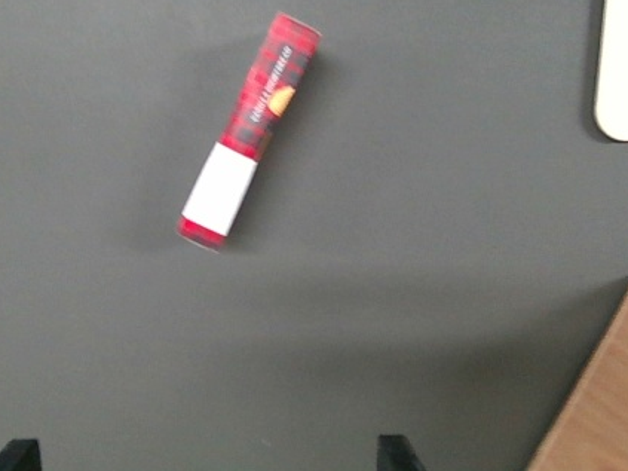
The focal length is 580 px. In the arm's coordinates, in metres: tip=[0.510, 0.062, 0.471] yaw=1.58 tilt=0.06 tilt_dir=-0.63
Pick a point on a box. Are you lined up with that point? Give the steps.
Box: at (250, 128)
Going straight down, the gripper lands at: (250, 210)
Gap right in the picture ≈ 0.003 m
Gap up in the picture ≈ 0.086 m
Picture right, in the arm's axes = (cos(yaw), sin(yaw)) = (cos(1.58), sin(1.58)) = (-0.009, 1.000)
Picture up, in the arm's axes = (-sin(yaw), cos(yaw)) = (-1.000, -0.009)
Move = gap right × picture right + gap up × picture up = 0.003 × (-0.009, 1.000) + 0.086 × (-1.000, -0.009) = (-0.086, 0.002) m
New position = tip + move = (0.510, 0.062) + (-0.086, 0.002) = (0.424, 0.064) m
Distance to move = √((-0.086)² + 0.002²) = 0.086 m
Lined up (within 0.02 m)? 0.086 ≥ 0.02, so no
